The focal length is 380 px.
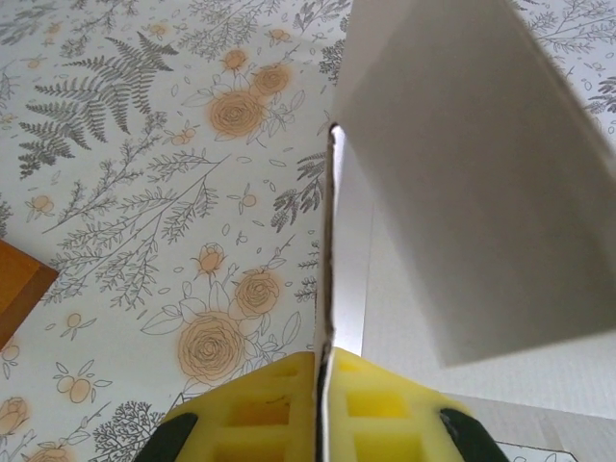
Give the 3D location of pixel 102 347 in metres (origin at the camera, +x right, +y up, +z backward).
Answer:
(-0.126, -0.070, -0.224)

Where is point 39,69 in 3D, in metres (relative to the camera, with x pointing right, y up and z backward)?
(-0.230, 0.137, -0.315)

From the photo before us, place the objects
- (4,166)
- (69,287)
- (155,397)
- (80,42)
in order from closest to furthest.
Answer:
(155,397) < (69,287) < (4,166) < (80,42)

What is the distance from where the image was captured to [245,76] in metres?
0.303

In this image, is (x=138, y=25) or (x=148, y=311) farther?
(x=138, y=25)

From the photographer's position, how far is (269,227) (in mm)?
251

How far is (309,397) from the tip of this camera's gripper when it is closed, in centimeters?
2.6

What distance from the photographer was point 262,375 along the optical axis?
7.7 centimetres

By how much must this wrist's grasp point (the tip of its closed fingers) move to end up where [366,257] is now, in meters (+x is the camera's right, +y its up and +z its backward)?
(0.030, 0.019, -0.123)

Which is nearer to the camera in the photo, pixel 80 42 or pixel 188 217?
pixel 188 217

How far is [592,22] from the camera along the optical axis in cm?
31.3

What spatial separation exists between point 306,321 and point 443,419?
169 mm

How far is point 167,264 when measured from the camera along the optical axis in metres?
0.243

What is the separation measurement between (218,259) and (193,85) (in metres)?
0.153

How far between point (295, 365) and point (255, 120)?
0.236m

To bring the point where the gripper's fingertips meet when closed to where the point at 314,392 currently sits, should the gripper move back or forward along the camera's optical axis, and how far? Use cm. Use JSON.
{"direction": "back", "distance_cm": 2.4}

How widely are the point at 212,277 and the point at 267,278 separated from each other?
0.035 meters

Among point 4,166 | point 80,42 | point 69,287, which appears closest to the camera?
point 69,287

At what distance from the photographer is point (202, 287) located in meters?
0.236

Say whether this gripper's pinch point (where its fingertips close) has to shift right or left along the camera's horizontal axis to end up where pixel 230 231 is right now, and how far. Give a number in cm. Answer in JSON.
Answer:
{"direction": "left", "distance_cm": 5.6}

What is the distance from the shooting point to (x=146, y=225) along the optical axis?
0.835 ft

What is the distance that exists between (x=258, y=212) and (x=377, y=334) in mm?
112

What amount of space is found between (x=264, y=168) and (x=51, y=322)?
16.8cm

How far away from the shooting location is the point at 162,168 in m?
0.272

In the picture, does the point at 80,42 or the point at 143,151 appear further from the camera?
the point at 80,42

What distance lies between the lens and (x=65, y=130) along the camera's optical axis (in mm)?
289

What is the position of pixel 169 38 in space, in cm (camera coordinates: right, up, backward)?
(-12.3, 16.8, -32.4)
